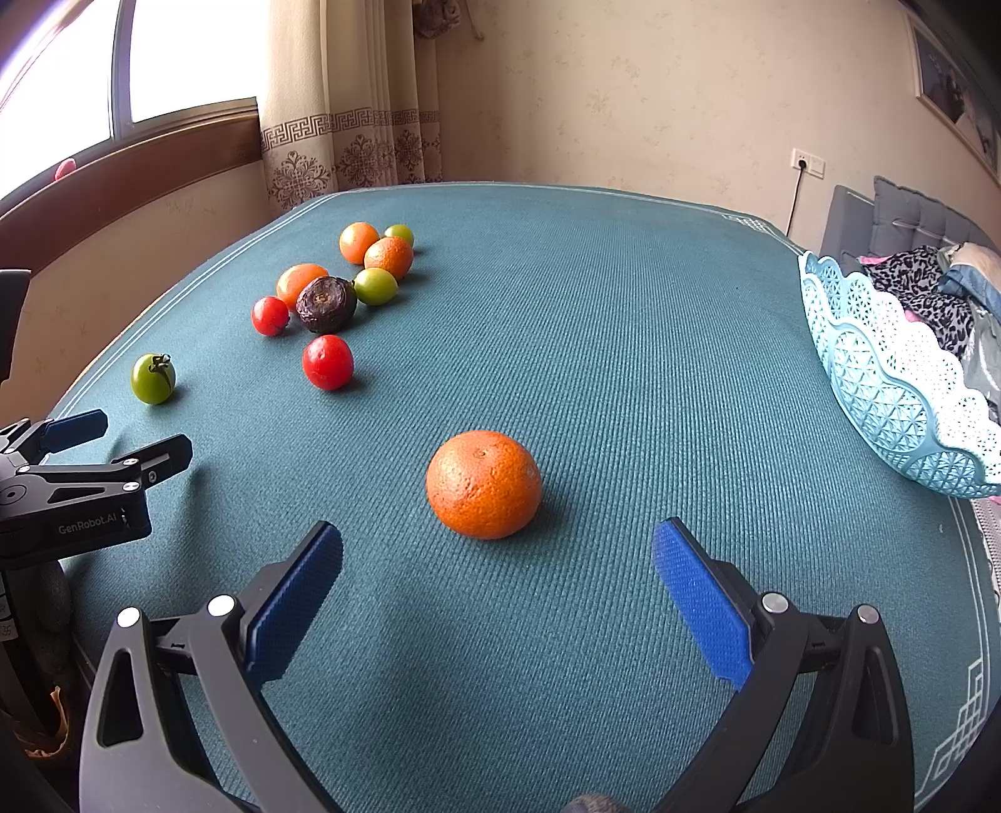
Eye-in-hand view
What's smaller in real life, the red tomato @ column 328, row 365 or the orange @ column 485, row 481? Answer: The red tomato.
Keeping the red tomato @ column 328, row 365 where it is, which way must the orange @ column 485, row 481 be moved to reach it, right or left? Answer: Left.
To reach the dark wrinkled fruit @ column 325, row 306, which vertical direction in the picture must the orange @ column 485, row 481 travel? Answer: Up.
